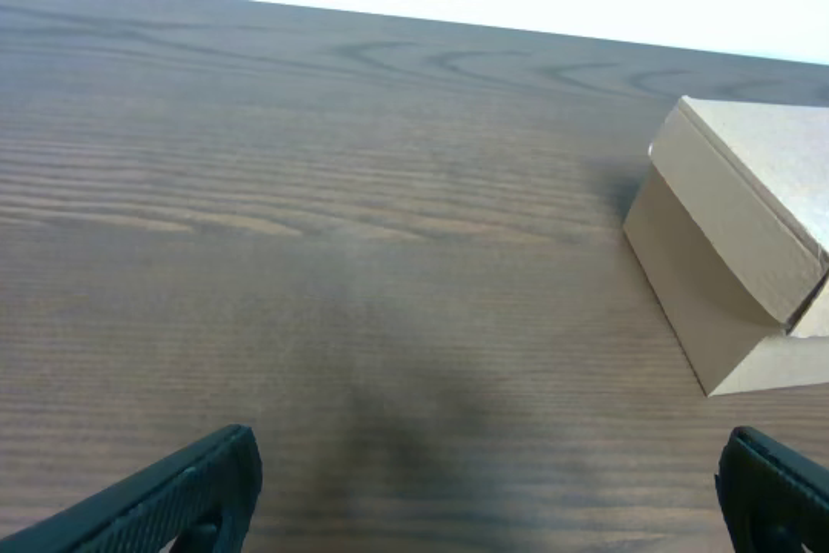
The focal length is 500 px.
offset from gripper axis to the box at (800, 220) = Right 12.9cm, up 0.4cm.
remaining TCP advance to the box at (800, 220) = 12.2cm.
